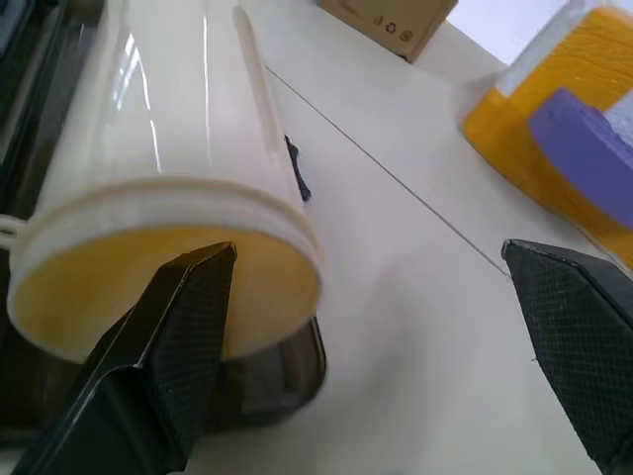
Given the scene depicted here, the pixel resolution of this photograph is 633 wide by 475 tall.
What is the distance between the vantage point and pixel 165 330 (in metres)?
0.062

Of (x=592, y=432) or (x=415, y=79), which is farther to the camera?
(x=415, y=79)

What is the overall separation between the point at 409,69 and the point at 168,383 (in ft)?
1.198

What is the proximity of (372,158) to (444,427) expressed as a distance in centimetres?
15.1

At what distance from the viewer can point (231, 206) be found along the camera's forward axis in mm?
74

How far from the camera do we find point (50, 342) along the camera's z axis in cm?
7.9

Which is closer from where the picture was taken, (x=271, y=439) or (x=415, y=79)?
(x=271, y=439)

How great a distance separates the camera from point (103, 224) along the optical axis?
0.215 feet

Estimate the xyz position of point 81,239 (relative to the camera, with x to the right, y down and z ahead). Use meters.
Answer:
(-0.039, 0.000, 0.065)

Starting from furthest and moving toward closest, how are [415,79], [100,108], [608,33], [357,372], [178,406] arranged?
1. [415,79]
2. [608,33]
3. [357,372]
4. [100,108]
5. [178,406]

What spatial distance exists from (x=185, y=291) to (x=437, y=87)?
0.353m

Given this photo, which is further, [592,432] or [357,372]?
[357,372]

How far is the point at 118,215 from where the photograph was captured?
6.6cm

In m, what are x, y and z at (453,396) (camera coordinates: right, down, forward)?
(0.051, 0.056, 0.137)

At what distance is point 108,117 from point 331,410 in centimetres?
9.7

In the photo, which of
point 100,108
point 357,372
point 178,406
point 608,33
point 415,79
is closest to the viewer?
point 178,406

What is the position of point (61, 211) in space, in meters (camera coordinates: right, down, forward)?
(-0.044, -0.005, 0.068)

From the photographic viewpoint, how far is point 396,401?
0.126 meters

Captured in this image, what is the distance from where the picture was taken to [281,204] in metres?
0.083

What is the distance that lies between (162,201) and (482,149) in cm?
28.5

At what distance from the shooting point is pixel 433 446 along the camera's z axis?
0.122m

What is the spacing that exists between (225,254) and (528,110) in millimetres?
264

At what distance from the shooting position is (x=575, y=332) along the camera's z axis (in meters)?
0.071
